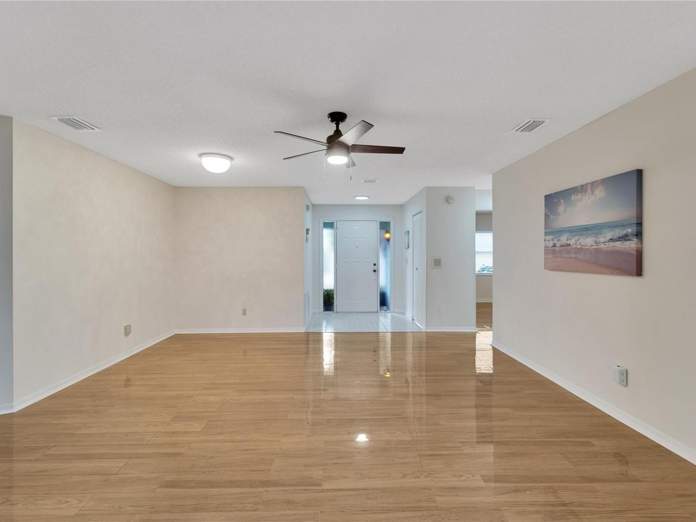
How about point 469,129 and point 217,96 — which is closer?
point 217,96

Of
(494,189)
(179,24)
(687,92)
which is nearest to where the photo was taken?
(179,24)

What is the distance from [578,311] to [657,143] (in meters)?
1.46

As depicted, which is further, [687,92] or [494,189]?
[494,189]

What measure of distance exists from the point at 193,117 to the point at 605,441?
12.5ft

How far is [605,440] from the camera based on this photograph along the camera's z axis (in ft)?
7.76

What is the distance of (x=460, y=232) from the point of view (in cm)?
588

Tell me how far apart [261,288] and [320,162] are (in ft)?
8.37

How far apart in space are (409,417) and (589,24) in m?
2.64

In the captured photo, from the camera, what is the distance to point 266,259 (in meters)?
5.88

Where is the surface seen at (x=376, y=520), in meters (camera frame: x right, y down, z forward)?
(0.13, 1.21, 1.66)

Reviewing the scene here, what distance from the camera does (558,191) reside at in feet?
11.2

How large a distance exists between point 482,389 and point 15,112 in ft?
14.9

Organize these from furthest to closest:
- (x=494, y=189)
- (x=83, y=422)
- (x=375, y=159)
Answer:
(x=494, y=189) > (x=375, y=159) > (x=83, y=422)

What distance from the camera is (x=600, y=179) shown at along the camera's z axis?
2.86 m

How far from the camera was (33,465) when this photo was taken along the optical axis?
212 centimetres

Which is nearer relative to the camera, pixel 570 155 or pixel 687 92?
pixel 687 92

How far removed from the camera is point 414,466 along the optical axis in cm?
208

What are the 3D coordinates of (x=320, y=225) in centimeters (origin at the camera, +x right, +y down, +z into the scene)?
(-62, -79, 806)

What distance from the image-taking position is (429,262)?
5.91m

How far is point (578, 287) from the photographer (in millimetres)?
3159

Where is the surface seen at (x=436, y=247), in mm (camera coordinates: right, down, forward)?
(1461, -220, 5878)

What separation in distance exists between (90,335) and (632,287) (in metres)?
4.99
